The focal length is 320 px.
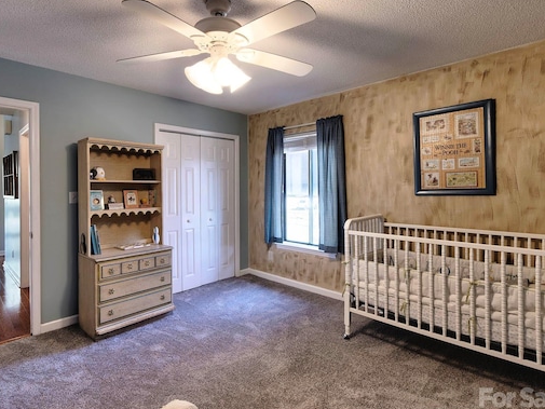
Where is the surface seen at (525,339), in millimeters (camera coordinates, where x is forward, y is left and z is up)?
(2096, -1510, -809)

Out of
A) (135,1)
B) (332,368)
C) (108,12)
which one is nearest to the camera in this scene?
(135,1)

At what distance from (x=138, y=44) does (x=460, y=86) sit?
8.86ft

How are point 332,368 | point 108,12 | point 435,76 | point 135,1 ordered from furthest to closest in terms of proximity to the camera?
point 435,76, point 332,368, point 108,12, point 135,1

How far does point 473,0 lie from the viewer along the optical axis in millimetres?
1909

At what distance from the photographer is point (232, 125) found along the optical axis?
14.5 ft

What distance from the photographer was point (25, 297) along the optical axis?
3.60 metres

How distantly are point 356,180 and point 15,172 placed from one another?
4643 mm

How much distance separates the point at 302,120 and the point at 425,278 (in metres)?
2.33

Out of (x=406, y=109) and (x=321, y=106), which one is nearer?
(x=406, y=109)

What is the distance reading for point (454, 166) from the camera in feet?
9.67

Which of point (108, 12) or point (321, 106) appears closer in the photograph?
point (108, 12)

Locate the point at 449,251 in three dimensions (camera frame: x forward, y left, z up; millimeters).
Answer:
(3166, -1645, -440)

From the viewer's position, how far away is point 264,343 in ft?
8.78

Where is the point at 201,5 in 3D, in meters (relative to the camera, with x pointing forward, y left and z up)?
(1.82, 0.43, 1.19)

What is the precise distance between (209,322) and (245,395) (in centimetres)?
112

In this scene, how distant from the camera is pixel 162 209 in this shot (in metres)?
3.29

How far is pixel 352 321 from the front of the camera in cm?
316

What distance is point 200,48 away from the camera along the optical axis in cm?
178

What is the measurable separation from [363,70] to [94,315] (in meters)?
3.23

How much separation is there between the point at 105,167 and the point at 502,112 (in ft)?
11.7

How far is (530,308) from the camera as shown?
2108 mm
